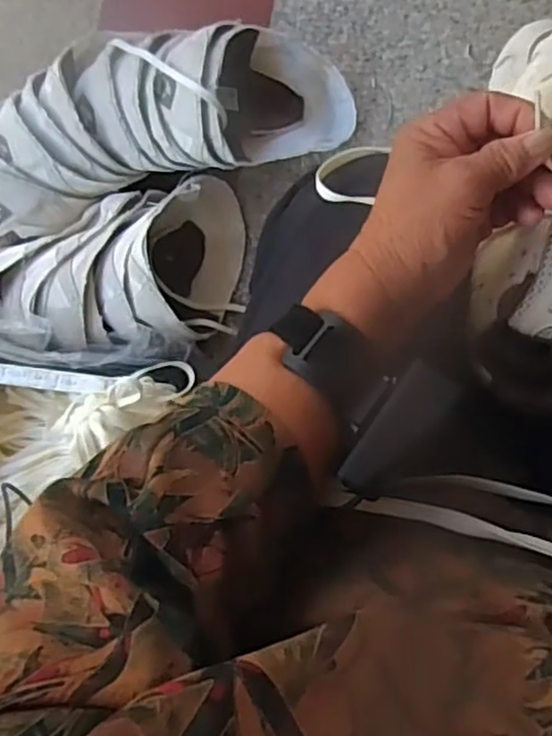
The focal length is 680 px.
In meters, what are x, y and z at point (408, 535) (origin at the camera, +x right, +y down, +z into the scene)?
(0.070, 0.088, 0.362)

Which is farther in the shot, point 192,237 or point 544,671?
point 192,237

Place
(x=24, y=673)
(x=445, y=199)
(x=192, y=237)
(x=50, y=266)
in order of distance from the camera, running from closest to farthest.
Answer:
(x=24, y=673) → (x=445, y=199) → (x=50, y=266) → (x=192, y=237)

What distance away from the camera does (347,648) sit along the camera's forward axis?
24.3 cm

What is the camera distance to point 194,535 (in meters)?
0.285

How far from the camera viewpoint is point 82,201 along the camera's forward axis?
2.562ft

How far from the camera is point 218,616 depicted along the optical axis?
0.289 m

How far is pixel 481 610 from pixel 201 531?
0.126 metres

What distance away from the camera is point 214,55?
713 millimetres

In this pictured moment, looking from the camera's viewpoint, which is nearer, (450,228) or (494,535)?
(450,228)

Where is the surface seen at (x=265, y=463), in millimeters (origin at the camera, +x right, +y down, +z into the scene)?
(-4, 42, 306)

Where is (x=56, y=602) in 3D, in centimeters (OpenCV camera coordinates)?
(-8.4, 9.0, 27.3)

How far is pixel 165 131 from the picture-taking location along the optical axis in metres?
0.738

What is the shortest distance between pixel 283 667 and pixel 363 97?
76.9 centimetres

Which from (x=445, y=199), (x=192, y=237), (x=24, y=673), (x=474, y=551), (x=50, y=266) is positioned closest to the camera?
(x=24, y=673)

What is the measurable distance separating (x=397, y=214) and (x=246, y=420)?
123mm

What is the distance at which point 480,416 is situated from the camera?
48.2 centimetres

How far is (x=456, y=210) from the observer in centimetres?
31.7

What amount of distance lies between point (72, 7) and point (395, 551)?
33.84 inches

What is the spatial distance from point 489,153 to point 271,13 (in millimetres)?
648

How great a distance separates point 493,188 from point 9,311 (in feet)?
1.886

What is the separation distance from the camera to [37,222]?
2.514ft

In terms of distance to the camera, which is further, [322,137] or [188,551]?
[322,137]
